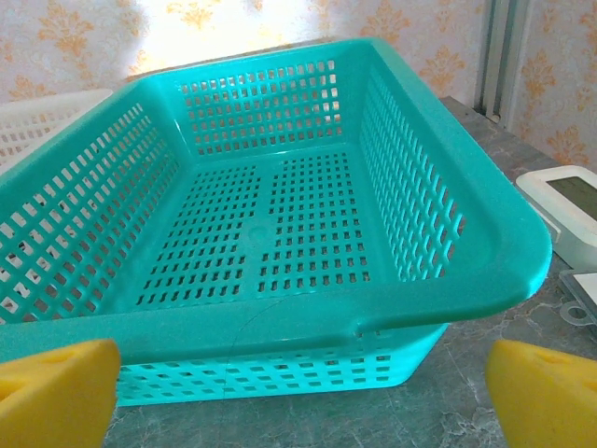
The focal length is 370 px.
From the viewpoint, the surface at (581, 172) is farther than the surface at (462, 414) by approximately 4 inches.
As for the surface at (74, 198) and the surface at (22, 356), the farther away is the surface at (74, 198).
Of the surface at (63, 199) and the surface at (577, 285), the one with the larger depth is the surface at (63, 199).
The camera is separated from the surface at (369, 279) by 9 inches.
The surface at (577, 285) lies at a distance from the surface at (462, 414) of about 4 inches.
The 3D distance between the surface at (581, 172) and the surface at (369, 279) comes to 7 inches.
